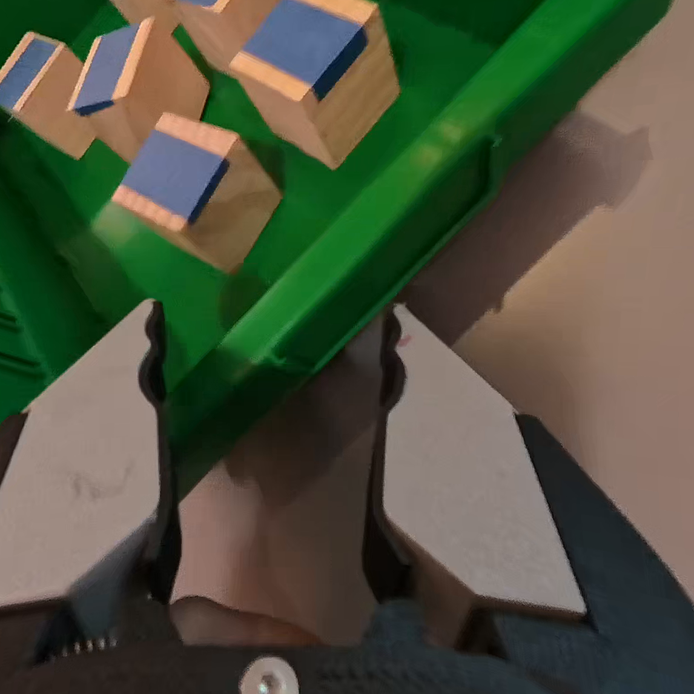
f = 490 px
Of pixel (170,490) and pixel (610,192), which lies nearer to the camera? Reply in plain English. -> pixel (170,490)
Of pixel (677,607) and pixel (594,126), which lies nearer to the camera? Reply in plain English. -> pixel (677,607)
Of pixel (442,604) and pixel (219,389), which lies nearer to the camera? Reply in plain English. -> pixel (442,604)
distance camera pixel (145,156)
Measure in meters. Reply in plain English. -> The depth is 0.172 m.
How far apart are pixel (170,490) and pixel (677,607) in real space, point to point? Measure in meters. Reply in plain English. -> Roughly 0.069 m.
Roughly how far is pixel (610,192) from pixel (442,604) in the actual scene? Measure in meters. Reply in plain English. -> Somewhere around 0.142 m.
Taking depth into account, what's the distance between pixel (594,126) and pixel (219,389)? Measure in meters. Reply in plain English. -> Straight line: 0.146 m.
